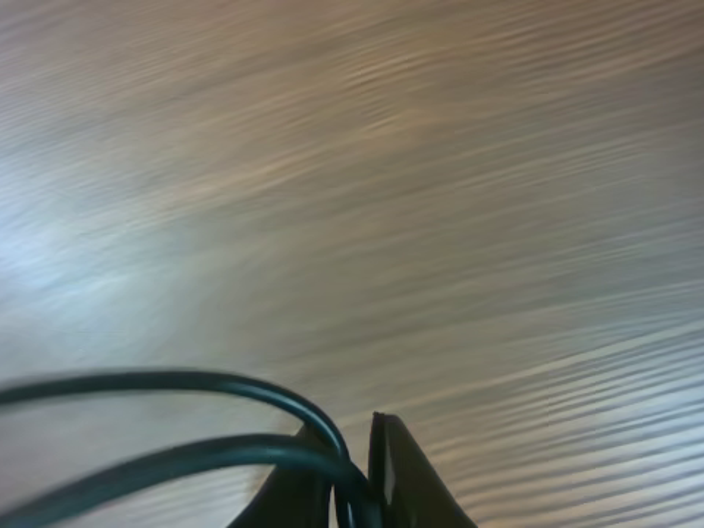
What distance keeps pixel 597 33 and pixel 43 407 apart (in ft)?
1.060

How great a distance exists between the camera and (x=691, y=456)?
22.5 centimetres

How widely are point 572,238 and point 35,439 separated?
0.940ft

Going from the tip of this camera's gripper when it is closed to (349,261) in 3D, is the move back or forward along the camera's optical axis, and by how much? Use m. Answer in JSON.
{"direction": "forward", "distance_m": 0.132}

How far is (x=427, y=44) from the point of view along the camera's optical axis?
215 millimetres

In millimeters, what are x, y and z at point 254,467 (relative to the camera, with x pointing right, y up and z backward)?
(-49, -103, -241)

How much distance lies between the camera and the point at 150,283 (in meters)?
0.234

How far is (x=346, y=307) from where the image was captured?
0.229 m

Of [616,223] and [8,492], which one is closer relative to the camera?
[616,223]

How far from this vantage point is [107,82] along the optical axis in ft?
0.740

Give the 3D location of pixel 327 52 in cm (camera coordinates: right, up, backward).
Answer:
(-1.1, 9.7, -21.8)

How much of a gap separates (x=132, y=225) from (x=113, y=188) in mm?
20

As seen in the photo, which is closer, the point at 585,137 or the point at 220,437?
the point at 585,137

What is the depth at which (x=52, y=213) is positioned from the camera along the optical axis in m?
0.233

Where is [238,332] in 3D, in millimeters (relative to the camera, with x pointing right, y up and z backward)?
(-55, -33, -233)

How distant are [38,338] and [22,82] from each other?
12.5cm

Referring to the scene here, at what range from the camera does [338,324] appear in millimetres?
230

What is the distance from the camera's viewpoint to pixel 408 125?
0.219 metres

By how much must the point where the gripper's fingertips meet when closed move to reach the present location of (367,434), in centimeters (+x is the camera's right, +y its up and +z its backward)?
(0.7, -5.0, -14.0)

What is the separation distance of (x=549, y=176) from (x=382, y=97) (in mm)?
85

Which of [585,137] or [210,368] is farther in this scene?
[210,368]

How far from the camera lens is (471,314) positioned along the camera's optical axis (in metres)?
0.225

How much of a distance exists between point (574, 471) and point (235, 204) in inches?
8.22

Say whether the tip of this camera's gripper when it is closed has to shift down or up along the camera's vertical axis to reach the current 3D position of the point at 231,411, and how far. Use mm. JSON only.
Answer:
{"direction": "down", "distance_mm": 39}

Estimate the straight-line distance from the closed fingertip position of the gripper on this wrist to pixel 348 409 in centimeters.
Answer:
14.4
